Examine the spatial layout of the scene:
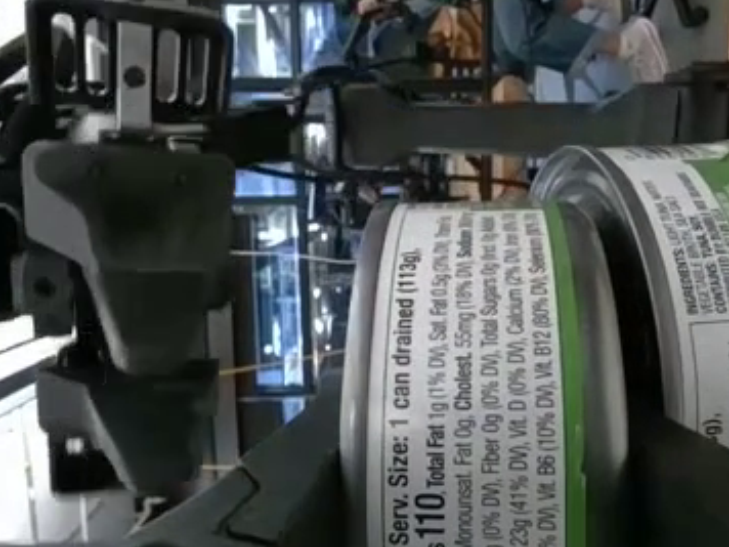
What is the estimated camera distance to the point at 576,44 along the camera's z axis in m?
2.184

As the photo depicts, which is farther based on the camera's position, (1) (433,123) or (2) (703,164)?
(1) (433,123)

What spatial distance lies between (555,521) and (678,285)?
0.132 feet

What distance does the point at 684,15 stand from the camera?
2133 mm

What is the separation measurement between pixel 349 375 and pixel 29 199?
15.7 centimetres

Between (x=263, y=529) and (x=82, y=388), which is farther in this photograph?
(x=82, y=388)

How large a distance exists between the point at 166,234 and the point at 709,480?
0.536 ft

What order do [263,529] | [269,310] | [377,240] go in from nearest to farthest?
1. [263,529]
2. [377,240]
3. [269,310]

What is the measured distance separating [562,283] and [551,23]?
2.342 metres

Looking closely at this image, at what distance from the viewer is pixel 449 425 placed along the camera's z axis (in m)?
0.073

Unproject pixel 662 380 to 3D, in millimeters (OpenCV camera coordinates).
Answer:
(41, 15, 88)

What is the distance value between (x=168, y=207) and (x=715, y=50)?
7.348 ft

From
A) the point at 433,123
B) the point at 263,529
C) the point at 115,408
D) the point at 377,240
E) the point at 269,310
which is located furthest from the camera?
the point at 269,310

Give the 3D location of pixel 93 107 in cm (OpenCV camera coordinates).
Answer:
(-8.4, -5.1, 21.3)

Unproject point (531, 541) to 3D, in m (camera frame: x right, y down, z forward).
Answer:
(0.019, 0.030, 0.072)

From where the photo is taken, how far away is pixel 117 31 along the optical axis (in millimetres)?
203

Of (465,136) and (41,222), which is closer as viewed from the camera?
(41,222)

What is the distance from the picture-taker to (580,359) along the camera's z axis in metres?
0.076

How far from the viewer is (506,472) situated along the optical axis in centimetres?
7.2

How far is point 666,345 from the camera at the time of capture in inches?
3.50

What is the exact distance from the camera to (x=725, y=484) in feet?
0.214

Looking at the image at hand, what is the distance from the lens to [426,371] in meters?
0.077
